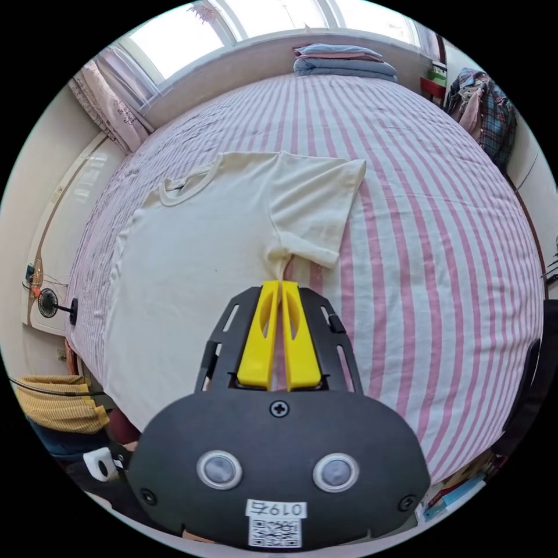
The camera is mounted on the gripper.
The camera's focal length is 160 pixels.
Taking depth into account, what's the distance between pixel (279, 260) and pixel (229, 205) (centimeters)? Tell me briefly.
=> Best guess: 18.1 cm.
whats closer to the camera pixel (315, 232) or pixel (194, 160)
Answer in a sentence.
=> I'd say pixel (315, 232).
Tell me the distance from the viewpoint to pixel (229, 205). Report lengths in centimeters. Tell me briefly.
=> 31.0 cm, roughly.
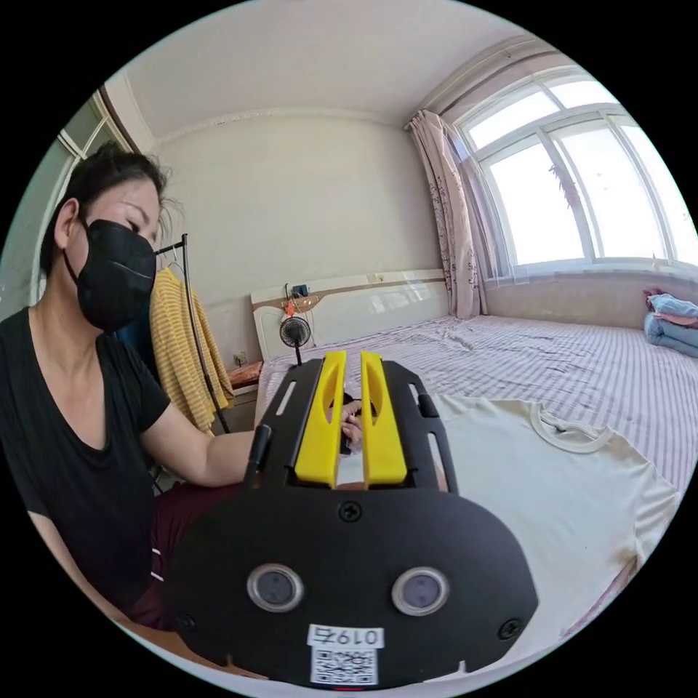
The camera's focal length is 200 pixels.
Taking depth into account, what's the distance between pixel (303, 219) and pixel (220, 231) (centimeters)? Tell me briefly.
=> Best guess: 88.2 cm.
whats closer to the camera pixel (170, 374) or pixel (454, 334)
Answer in a sentence.
=> I'd say pixel (170, 374).
Tell me the distance from the viewpoint to pixel (496, 358). Report lengths in centimeters. Tell me briefly.
=> 92.5 cm, roughly.
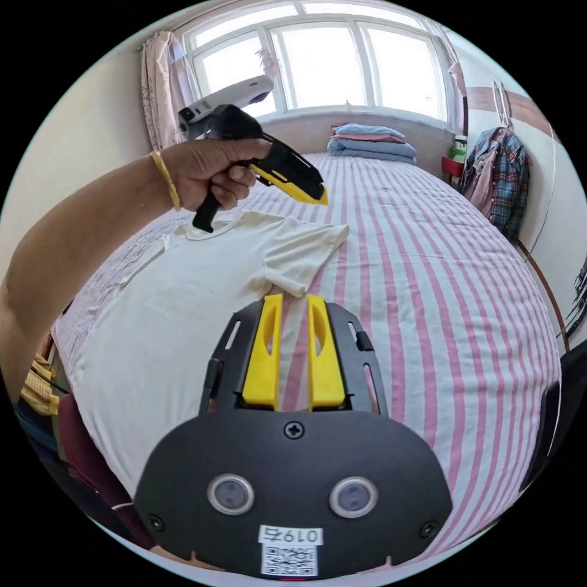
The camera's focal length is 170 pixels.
Taking depth into account, what's the distance between pixel (417, 263) and pixel (288, 295) (centimeters)? Tell me briefly.
=> Best guess: 26.7 cm.
whats closer to the camera pixel (324, 247) or pixel (150, 271)
Answer in a sentence.
=> I'd say pixel (324, 247).
Tell me the distance from the viewpoint to pixel (417, 263). Report lengths in centimeters. Tell me briefly.
=> 29.0 cm, roughly.
